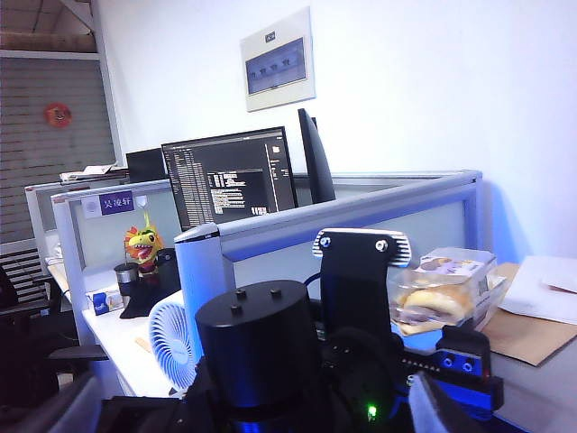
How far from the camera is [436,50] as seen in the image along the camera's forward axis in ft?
3.03

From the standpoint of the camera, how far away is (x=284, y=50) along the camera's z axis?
4.495ft

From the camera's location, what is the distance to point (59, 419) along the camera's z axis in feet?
0.25

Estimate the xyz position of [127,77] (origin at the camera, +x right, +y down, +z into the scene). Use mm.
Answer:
(-1127, -937, 2794)

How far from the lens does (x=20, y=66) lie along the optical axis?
109.15 inches

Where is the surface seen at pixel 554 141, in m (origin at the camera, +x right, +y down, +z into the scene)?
(0.483, -0.137, 0.761)

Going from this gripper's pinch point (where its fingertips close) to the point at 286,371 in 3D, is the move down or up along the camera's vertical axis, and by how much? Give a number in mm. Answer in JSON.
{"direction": "down", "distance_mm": 35}

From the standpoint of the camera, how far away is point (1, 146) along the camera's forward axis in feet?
8.90

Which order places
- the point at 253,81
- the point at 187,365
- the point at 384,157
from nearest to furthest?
1. the point at 187,365
2. the point at 384,157
3. the point at 253,81

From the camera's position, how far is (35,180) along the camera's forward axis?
9.304ft

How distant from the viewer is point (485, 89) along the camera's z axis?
0.85 metres

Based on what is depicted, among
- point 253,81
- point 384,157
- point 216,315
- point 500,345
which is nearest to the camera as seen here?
point 216,315

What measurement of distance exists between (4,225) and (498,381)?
320.5 cm

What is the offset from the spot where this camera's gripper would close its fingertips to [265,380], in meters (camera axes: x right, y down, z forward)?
(-0.004, 0.038, 0.093)

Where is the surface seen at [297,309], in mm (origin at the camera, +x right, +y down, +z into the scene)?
(2, 45, 196)

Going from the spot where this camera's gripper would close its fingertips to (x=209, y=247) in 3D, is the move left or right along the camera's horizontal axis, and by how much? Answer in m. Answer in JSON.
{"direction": "left", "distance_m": 0.092}

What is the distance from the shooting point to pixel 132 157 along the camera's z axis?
7.972ft

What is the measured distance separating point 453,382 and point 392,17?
95.5 cm

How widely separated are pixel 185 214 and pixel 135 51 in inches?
58.98

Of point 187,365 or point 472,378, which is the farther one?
point 187,365

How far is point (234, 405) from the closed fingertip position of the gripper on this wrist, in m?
0.12

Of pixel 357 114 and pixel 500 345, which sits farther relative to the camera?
pixel 357 114

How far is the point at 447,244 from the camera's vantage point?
813mm

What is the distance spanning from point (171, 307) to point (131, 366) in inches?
16.60

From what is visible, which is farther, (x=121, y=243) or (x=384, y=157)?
(x=121, y=243)

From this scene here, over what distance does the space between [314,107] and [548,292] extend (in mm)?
970

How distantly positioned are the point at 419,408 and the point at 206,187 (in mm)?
1449
